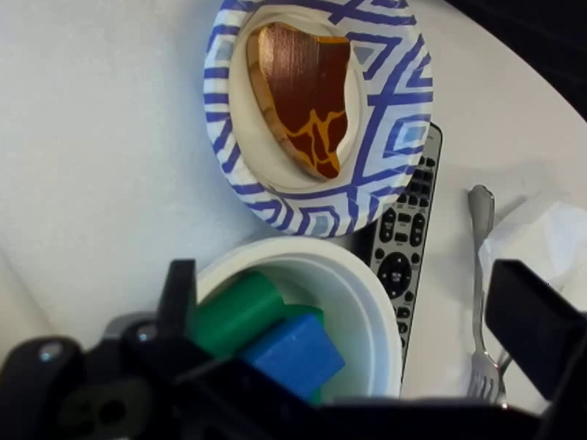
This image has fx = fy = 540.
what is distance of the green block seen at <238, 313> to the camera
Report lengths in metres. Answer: I'd estimate 0.270 m.
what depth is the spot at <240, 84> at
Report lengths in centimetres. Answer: Estimated at 29.2 cm.
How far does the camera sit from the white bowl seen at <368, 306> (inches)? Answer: 11.8 in.
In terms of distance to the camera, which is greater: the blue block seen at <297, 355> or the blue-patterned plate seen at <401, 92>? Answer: Farther: the blue-patterned plate
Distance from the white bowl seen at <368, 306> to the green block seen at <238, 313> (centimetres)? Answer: Roughly 7.4 cm.
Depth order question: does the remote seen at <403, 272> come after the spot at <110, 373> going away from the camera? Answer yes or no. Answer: yes
